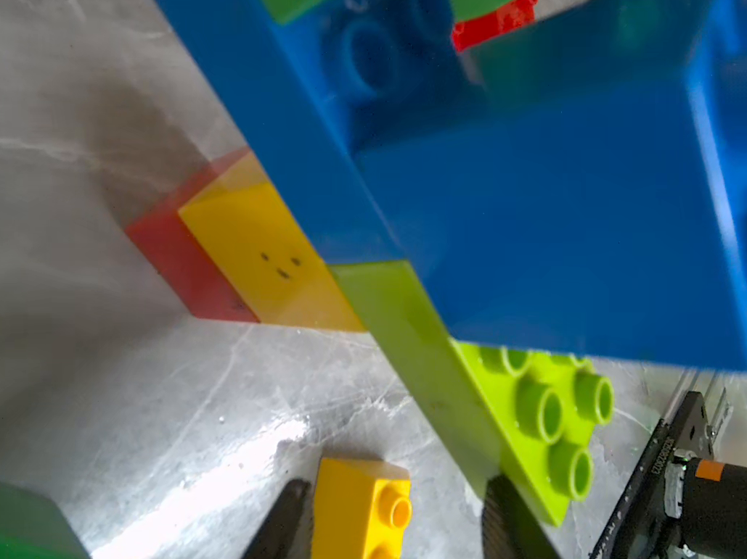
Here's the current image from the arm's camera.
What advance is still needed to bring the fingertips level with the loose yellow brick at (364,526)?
3.1 cm forward.
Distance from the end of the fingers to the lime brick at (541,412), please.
3.4 cm.
